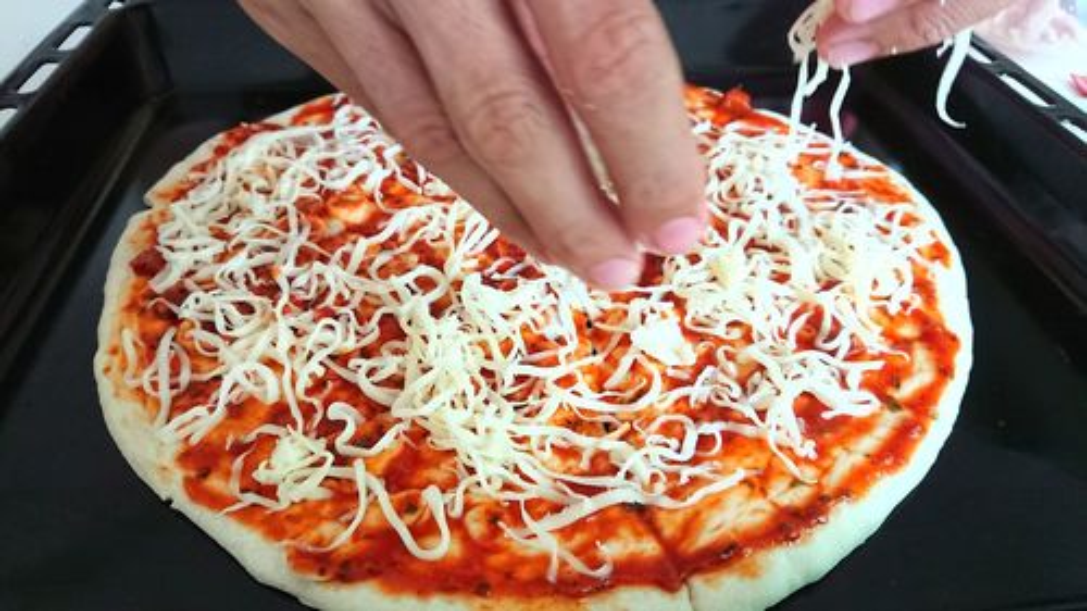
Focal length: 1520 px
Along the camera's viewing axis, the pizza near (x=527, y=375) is 49.5 centimetres out.
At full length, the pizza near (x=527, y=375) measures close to 28.5 centimetres.
